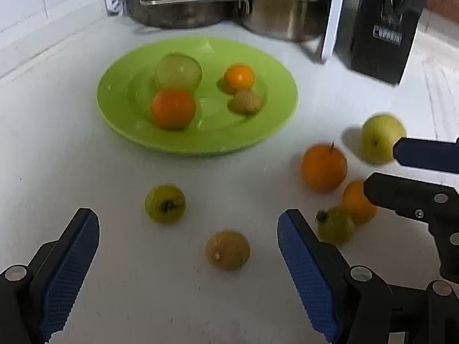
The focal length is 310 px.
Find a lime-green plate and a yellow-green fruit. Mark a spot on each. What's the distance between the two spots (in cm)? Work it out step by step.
Lime-green plate: pixel (127, 87), depth: about 34.0 cm
Yellow-green fruit: pixel (165, 203), depth: about 20.8 cm
Gap in the image plane: about 11.5 cm
Depth gap = 34.0 - 20.8 = 13.2 cm
Total distance = sqrt(gap in the image plane^2 + depth gap^2) = sqrt(11.5^2 + 13.2^2) = 17.5 cm
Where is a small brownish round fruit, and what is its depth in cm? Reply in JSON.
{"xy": [226, 248], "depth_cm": 18.3}
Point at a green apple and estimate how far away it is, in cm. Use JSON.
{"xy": [382, 129], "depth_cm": 23.4}
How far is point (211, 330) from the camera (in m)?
0.161
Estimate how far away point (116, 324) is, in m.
0.164
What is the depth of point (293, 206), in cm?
23.0
